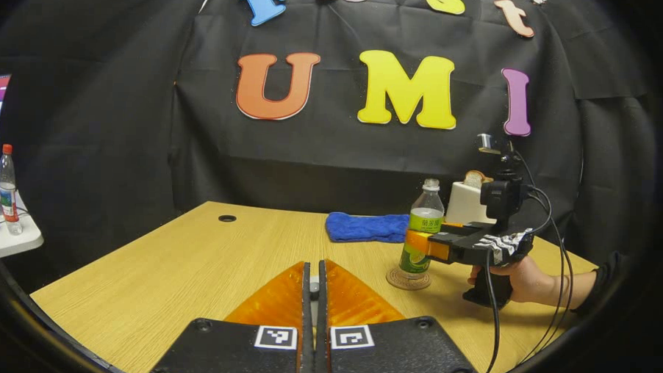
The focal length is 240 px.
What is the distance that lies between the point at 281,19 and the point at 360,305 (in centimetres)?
105.6

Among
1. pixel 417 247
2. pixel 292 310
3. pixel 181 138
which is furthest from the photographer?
pixel 181 138

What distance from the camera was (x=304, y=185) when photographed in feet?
2.489

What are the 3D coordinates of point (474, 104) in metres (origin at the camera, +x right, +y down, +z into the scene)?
(0.520, -0.316, 0.680)

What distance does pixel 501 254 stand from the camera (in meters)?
0.189

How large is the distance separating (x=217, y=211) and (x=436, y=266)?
0.622 m

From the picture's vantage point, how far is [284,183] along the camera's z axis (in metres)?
0.762

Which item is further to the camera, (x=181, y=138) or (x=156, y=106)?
(x=181, y=138)

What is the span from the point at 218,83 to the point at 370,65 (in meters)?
0.562

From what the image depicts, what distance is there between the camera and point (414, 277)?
0.373m

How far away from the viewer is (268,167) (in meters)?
0.755

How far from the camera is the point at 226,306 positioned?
26.9cm

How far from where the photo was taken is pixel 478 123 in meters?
0.681

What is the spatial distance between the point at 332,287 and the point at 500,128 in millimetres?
872

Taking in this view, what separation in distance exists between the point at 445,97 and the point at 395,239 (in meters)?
0.561

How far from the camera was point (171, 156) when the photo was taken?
2.383ft

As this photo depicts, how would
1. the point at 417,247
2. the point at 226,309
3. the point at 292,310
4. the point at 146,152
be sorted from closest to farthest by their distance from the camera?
the point at 292,310
the point at 226,309
the point at 417,247
the point at 146,152

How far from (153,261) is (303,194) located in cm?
51.8

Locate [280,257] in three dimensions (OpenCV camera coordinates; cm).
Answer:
(-10.0, 16.3, 44.5)

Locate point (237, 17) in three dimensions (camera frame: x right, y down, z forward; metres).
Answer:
(-0.395, -0.832, 0.710)

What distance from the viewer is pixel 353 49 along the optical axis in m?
0.704

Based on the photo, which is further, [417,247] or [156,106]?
[156,106]

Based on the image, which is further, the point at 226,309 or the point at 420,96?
the point at 420,96
